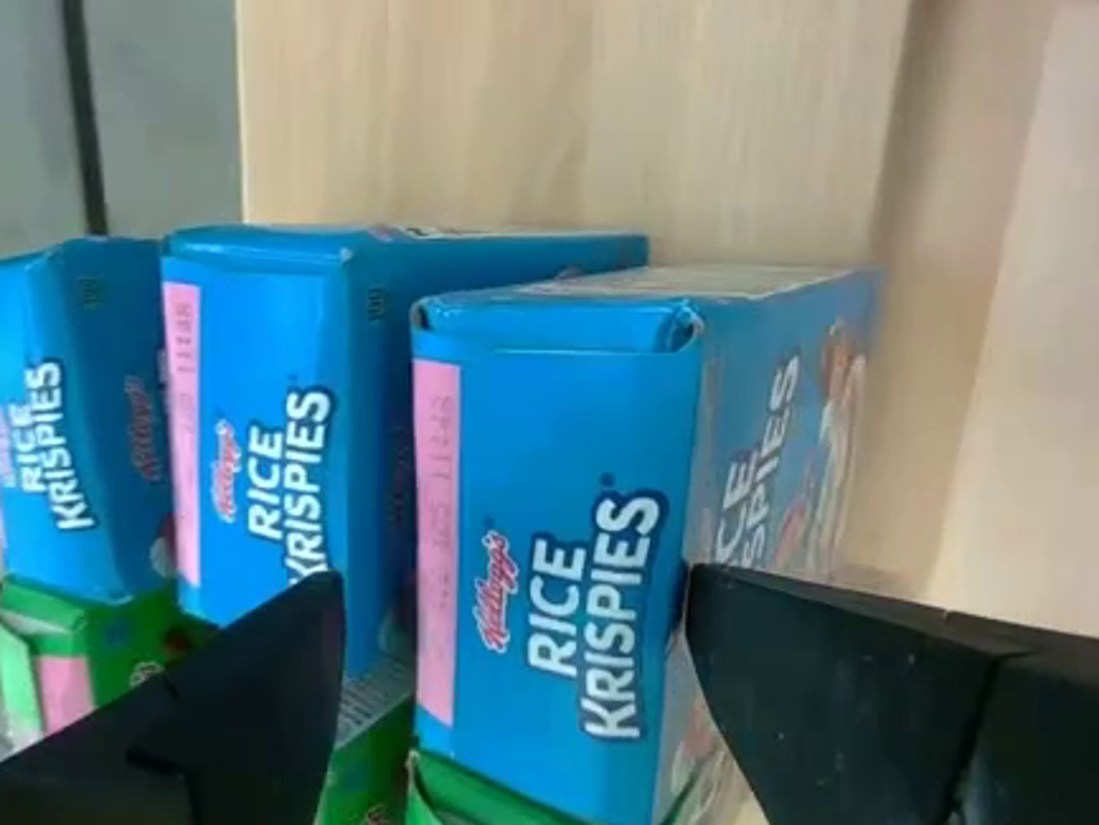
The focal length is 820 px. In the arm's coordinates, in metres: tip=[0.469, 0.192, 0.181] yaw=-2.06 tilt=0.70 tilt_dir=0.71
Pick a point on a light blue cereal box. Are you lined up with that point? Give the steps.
Light blue cereal box: at (635, 559)
Going straight down, the gripper lands at: (520, 604)
Offset right in the image ~ 0.015 m
Offset up in the image ~ 0.008 m
Image right, in the arm's axes = (cos(yaw), sin(yaw)) = (cos(-2.06), sin(-2.06)) = (-0.470, -0.883)
Image up, in the arm's axes = (-sin(yaw), cos(yaw)) = (0.883, -0.470)
Move = offset right * image right + offset up * image up = 0.015 * (-0.470, -0.883) + 0.008 * (0.883, -0.470) = (0.000, -0.017) m
Target = tip + move = (0.469, 0.192) + (0.000, -0.017) = (0.469, 0.175) m
Length of the move = sqrt(0.000**2 + (-0.017)**2) = 0.017 m
Lined up (within 0.02 m)? 0.017 < 0.02, so yes
